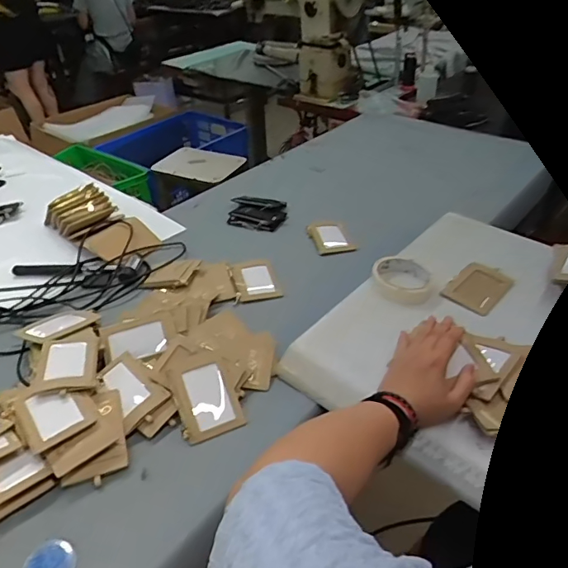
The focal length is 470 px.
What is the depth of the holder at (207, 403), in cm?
63.4
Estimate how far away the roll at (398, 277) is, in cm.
78.3
